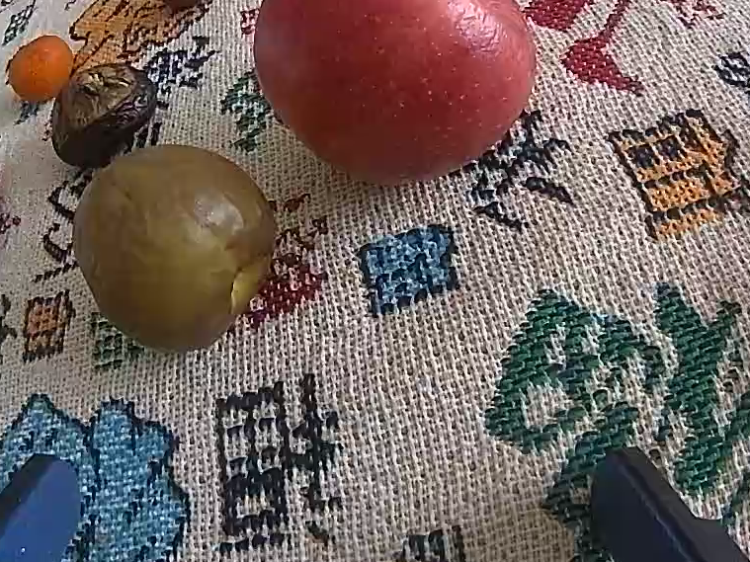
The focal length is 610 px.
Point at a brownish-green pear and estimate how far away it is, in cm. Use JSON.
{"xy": [174, 246], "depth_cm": 12.4}
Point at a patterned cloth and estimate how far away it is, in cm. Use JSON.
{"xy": [619, 394], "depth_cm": 11.5}
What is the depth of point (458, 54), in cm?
11.4
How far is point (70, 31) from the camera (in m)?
0.281
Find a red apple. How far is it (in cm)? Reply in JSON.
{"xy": [391, 43], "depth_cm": 11.4}
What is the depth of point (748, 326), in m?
0.110
